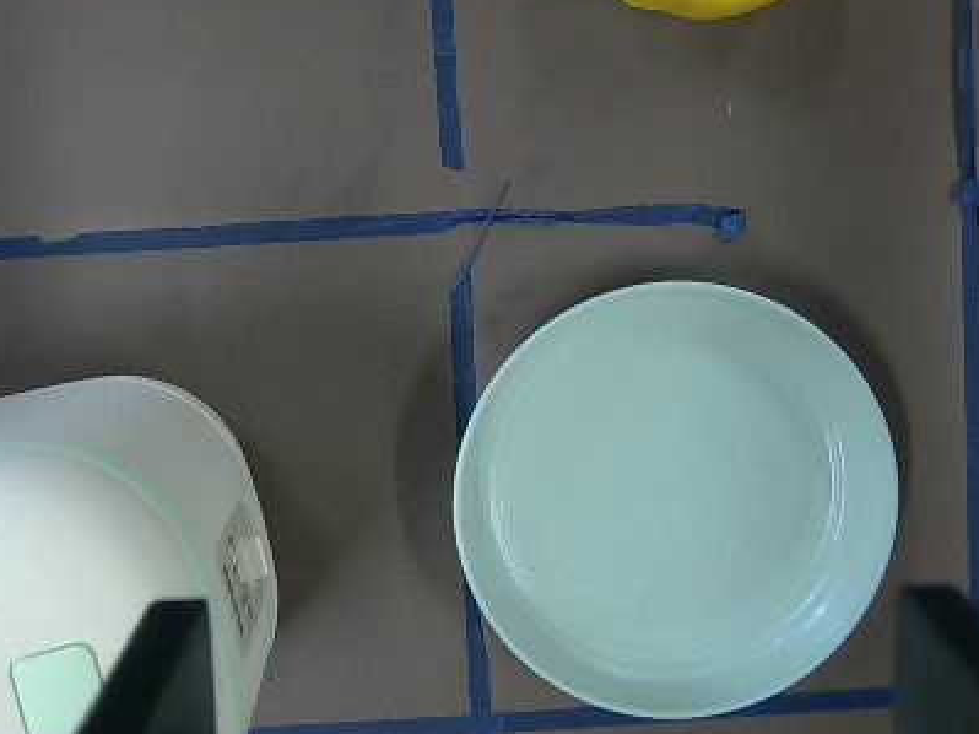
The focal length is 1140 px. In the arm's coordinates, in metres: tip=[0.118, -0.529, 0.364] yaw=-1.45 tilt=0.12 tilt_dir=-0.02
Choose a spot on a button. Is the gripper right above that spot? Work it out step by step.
Button: at (60, 678)
Spot straight below the gripper: (478, 333)
Error right in the picture ≈ -0.132 m
Error up in the picture ≈ -0.082 m
Picture right, in the arm's axes = (cos(yaw), sin(yaw)) = (cos(-1.45), sin(-1.45)) = (0.121, -0.993)
Picture up, in the arm's axes = (-sin(yaw), cos(yaw)) = (0.993, 0.121)
Move = error right * picture right + error up * picture up = -0.132 * (0.121, -0.993) + (-0.082) * (0.993, 0.121) = (-0.097, 0.121) m
New position = tip + move = (0.118, -0.529) + (-0.097, 0.121) = (0.021, -0.408) m
Distance to move = sqrt((-0.097)^2 + 0.121^2) = 0.155 m
Lined up (within 0.02 m)? 0.155 >= 0.02, so no
